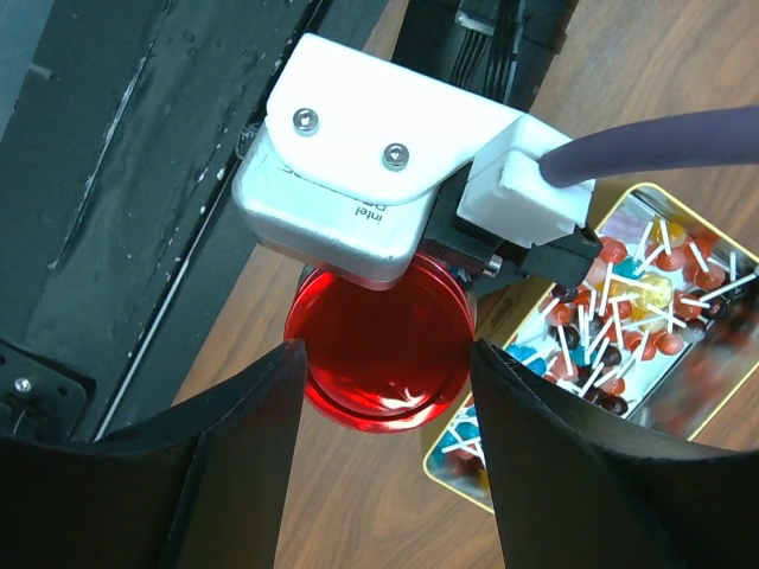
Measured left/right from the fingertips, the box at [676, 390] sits 175 millimeters to the right.
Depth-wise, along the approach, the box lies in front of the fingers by 51 millimeters.
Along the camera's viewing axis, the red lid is 149 millimeters out.
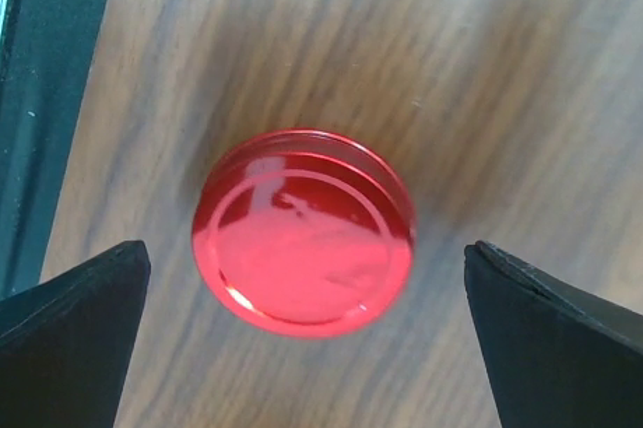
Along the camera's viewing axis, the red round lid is 142 millimeters out.
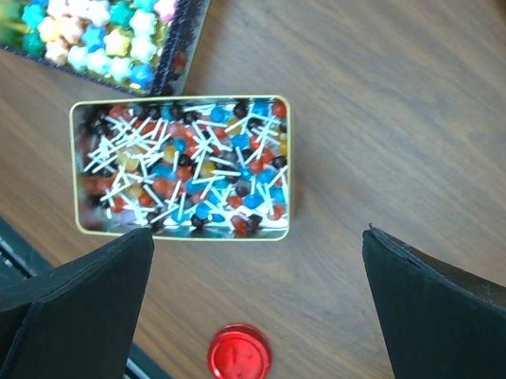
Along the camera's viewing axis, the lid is 359 millimeters out.
